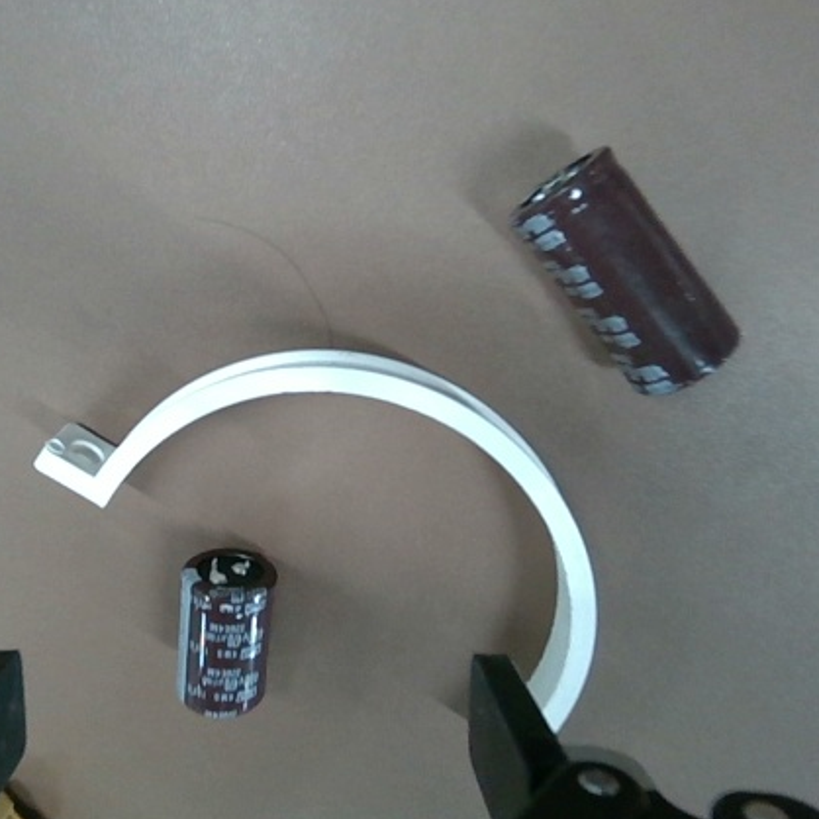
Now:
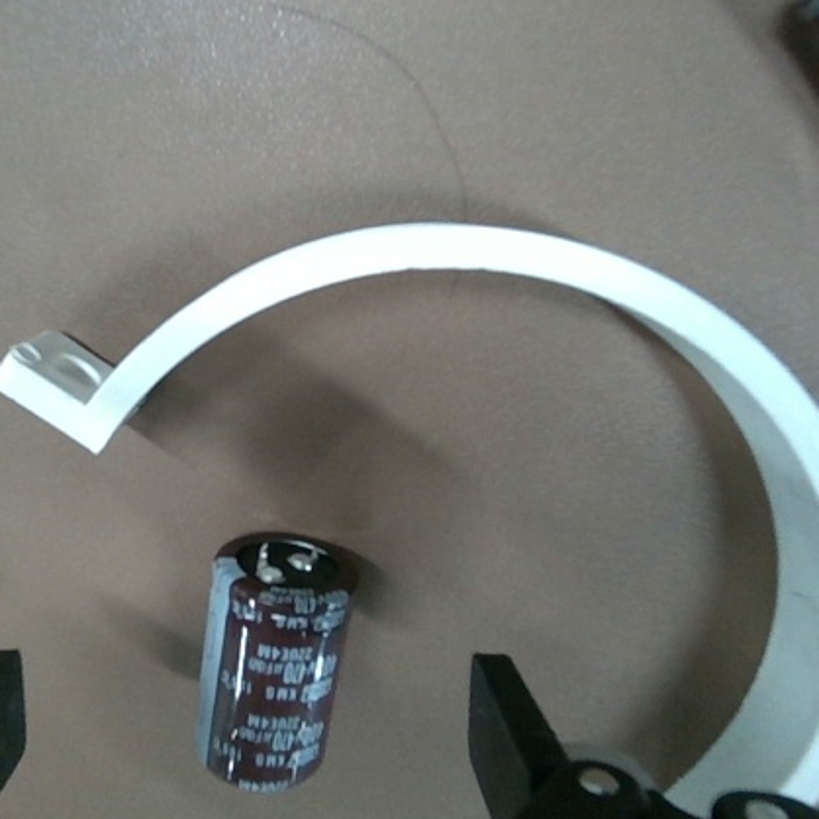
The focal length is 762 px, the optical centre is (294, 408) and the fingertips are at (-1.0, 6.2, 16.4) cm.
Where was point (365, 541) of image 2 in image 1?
[283, 551]
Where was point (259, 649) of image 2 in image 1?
[211, 626]
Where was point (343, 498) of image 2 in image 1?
[267, 523]
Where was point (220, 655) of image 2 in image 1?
[188, 631]
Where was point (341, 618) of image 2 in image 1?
[265, 603]
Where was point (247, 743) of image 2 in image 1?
[208, 687]
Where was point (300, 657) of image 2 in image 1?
[237, 630]
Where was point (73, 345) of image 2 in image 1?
[85, 433]
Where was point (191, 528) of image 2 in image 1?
[168, 546]
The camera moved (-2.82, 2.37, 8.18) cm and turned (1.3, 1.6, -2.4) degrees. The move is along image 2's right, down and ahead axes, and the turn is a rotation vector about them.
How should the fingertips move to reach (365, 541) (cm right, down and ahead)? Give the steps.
In image 1: (283, 551)
Lens distortion: small
With the camera's turn undone = (283, 551) rotated by (-1.3, -1.6, 2.4) degrees = (255, 568)
Shift in x = 255 - 365 = -110 px
Pixels from centre = 255 - 294 = -39 px
Depth = (focal length * move right - pixels from centre * move ahead) / shift = (762 * (-2.82) - (-39) * 8.18) / (-110) = (-2148.84 - (-319.02)) / (-110) = -1829.82 / (-110) = 16.6 cm
Right of the camera = (x - centre x) * depth / focal length = (365 - 294) * 16.6 / 762 = 1.5 cm
Down from the camera = (y - centre y) * depth / focal length = (541 - 408) * 16.6 / 762 = 2.9 cm
From the fingertips = (right, down, depth) - fingertips = (1.5, 2.9, 16.6) - (-1.0, 6.2, 16.4) = (2.5, -3.3, 0.2) cm
Is that point where the fingertips would close? no
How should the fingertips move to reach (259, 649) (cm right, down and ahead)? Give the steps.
In image 1: (211, 626)
Lens distortion: small
With the camera's turn undone = (211, 626) rotated by (-1.3, -1.6, 2.4) degrees = (179, 641)
Shift in x = 179 - 259 = -80 px
Pixels from centre = 179 - 294 = -115 px
Depth = (focal length * move right - pixels from centre * move ahead) / shift = (762 * (-2.82) - (-115) * 8.18) / (-80) = (-2148.84 - (-940.7)) / (-80) = -1208.14 / (-80) = 15.1 cm
Right of the camera = (x - centre x) * depth / focal length = (259 - 294) * 15.1 / 762 = -0.7 cm
Down from the camera = (y - centre y) * depth / focal length = (649 - 408) * 15.1 / 762 = 4.8 cm
From the fingertips = (right, down, depth) - fingertips = (-0.7, 4.8, 15.1) - (-1.0, 6.2, 16.4) = (0.3, -1.4, -1.3) cm
Is that point where the fingertips would close? maybe
